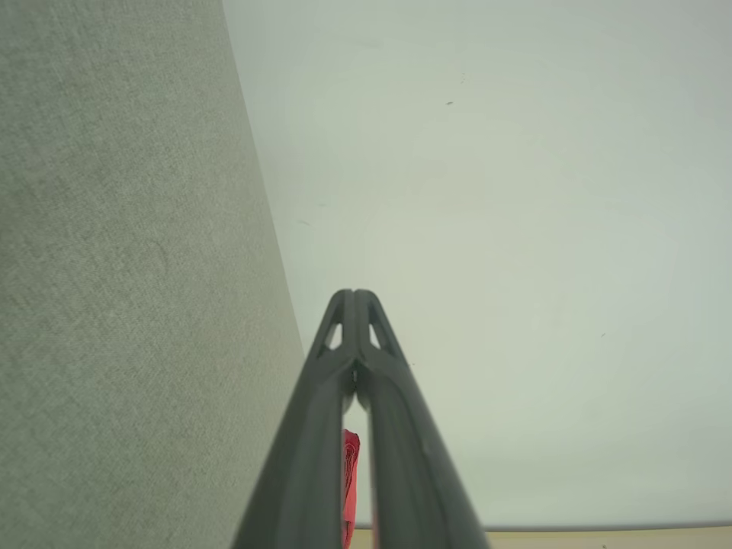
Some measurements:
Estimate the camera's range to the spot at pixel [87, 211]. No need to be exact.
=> 157 mm
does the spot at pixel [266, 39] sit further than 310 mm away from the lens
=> yep
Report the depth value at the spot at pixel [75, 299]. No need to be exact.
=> 149 mm
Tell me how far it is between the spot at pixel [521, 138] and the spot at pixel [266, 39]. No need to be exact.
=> 404 mm
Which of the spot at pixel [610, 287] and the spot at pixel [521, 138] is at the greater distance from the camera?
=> the spot at pixel [610, 287]
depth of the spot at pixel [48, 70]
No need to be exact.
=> 139 mm
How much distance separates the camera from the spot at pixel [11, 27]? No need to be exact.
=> 123 mm
